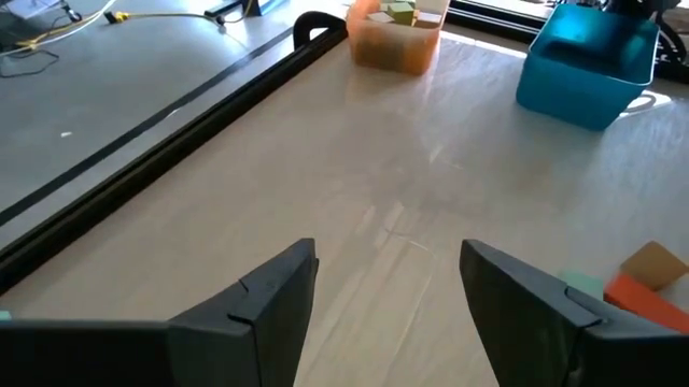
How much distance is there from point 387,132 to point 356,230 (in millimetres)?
141

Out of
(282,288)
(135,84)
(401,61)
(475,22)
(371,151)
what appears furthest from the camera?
(135,84)

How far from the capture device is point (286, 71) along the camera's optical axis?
1.540 feet

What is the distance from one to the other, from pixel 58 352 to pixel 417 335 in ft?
0.81

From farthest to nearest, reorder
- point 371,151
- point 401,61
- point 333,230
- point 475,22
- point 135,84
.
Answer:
point 135,84 > point 475,22 > point 401,61 > point 371,151 > point 333,230

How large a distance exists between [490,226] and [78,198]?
37.4 cm

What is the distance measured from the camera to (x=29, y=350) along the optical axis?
3.6cm

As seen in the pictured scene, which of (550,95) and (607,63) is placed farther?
(607,63)

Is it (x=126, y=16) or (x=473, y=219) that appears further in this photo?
(x=126, y=16)

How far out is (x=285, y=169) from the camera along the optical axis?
36.3 cm

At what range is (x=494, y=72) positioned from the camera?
48.8 centimetres

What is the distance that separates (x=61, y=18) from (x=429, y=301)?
10.934 feet

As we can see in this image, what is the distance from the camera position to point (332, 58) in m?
0.51

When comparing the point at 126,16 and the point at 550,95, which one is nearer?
the point at 550,95

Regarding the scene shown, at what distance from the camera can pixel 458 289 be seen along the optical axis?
278mm

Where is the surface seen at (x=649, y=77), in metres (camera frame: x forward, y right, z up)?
(0.355, 0.311, 0.123)

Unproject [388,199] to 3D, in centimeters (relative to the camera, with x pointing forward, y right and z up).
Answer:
(33.7, 3.9, -0.2)

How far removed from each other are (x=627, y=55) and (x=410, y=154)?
0.36m

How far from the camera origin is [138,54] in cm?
225.1

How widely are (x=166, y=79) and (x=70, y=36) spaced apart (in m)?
1.01

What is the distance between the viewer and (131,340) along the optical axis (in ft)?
0.12

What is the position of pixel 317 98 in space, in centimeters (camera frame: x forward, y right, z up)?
(44.5, -3.9, 12.7)

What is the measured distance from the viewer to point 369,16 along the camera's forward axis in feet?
1.51
